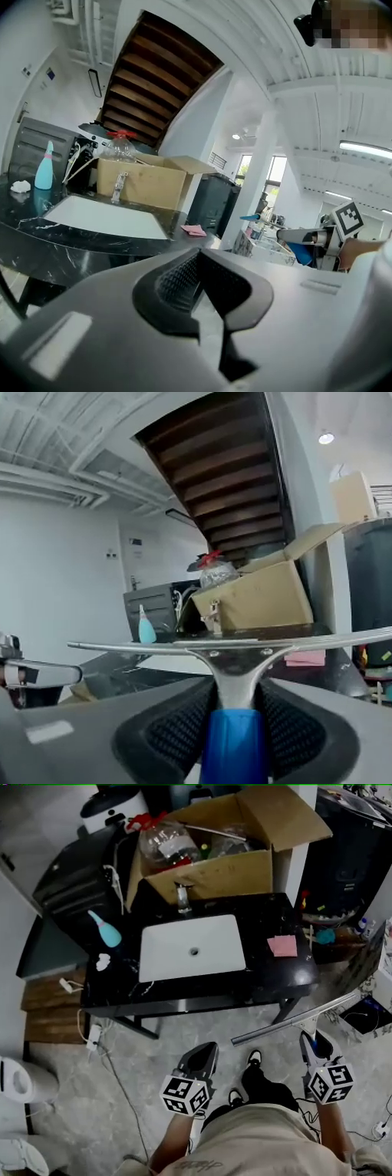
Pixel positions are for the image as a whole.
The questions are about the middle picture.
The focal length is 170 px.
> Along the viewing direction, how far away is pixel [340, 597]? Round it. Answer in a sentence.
The camera is 0.7 meters from pixel [340, 597].
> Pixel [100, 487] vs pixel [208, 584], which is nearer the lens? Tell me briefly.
Closer: pixel [208, 584]
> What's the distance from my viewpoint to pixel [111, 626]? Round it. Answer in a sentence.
It's roughly 2.4 meters from the lens.
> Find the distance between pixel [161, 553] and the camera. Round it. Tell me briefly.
Close to 3.5 meters.
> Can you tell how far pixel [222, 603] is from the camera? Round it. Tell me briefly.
Close to 0.8 meters.
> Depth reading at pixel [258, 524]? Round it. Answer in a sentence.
That's 2.2 meters.
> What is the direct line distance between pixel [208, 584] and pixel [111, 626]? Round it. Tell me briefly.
Roughly 2.0 meters in a straight line.
